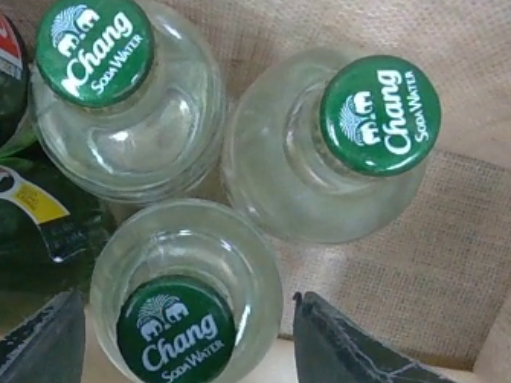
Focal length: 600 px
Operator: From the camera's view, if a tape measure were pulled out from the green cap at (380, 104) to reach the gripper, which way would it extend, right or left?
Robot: Left.
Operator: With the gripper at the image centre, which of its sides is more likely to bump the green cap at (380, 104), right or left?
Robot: Right.
